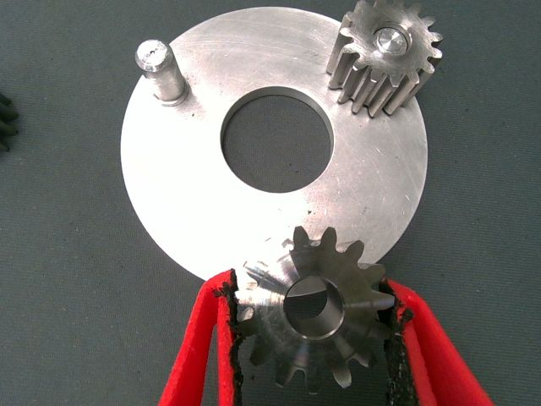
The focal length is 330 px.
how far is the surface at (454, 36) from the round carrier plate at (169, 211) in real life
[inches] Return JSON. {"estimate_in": 6.3}
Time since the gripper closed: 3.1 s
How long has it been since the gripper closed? 3.1 s
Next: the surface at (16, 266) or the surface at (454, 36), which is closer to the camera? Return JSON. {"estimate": "surface at (16, 266)"}
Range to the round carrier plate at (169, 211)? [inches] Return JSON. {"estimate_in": 5.2}
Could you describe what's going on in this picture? A gripper with red fingers and black, rough-looking pads is holding a toothed metal gear in front of the camera. Below it, a round silver plate with a hole in its middle lies on a dark surface, with one gear on a post and another post left bare. A bit of something dark and ridged also shows at the left edge.
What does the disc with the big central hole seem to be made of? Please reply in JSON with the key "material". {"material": "metal"}
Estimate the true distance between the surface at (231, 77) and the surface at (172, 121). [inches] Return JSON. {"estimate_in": 1.2}
